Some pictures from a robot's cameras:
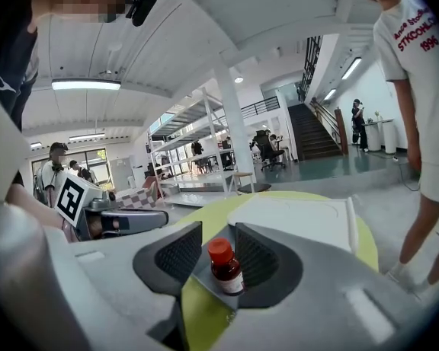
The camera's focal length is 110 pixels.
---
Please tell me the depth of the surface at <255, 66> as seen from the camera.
Roughly 4.84 metres.
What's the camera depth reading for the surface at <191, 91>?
Roughly 2.23 metres.
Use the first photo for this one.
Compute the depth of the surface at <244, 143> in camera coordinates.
Roughly 1.82 metres.
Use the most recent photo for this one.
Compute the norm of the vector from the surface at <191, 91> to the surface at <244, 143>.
Roughly 1.81 metres.
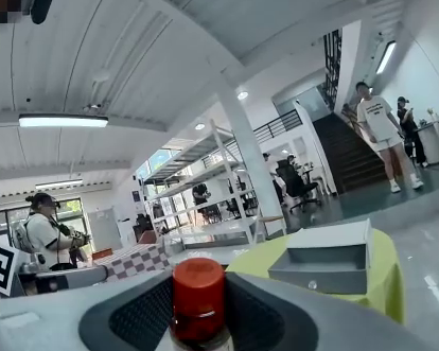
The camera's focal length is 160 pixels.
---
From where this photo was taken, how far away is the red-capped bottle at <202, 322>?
Roughly 0.07 metres.
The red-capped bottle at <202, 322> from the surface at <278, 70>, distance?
Roughly 8.27 metres.
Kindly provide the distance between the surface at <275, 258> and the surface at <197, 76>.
Roughly 2.57 metres.
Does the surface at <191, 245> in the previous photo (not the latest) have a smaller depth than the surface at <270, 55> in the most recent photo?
Yes.
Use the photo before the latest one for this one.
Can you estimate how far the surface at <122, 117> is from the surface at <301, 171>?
Roughly 5.08 metres.
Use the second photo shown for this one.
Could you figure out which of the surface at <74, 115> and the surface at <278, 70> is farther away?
The surface at <278, 70>.
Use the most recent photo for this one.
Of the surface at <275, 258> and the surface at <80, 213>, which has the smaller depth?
The surface at <275, 258>.
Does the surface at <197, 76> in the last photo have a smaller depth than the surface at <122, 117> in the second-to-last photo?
Yes.
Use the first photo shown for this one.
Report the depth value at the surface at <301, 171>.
Roughly 2.00 metres.
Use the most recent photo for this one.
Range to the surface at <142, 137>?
Roughly 3.36 metres.
